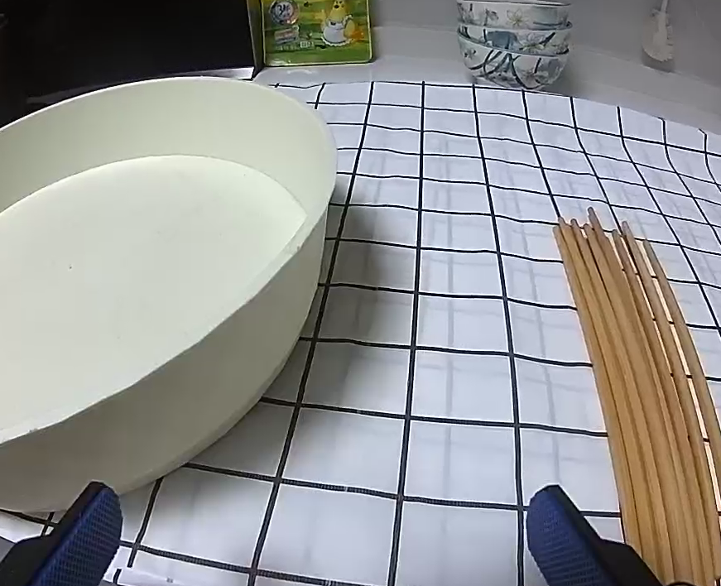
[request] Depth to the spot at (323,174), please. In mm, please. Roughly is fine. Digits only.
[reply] 210
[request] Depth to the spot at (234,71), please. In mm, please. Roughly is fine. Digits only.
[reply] 533
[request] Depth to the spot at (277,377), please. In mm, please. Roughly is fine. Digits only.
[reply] 223
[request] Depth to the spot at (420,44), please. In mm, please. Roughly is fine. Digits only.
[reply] 551
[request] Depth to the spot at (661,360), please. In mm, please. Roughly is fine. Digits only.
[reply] 228
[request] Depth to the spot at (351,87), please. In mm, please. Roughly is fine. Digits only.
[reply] 449
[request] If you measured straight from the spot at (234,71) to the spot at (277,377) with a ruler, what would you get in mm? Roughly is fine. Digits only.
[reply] 440
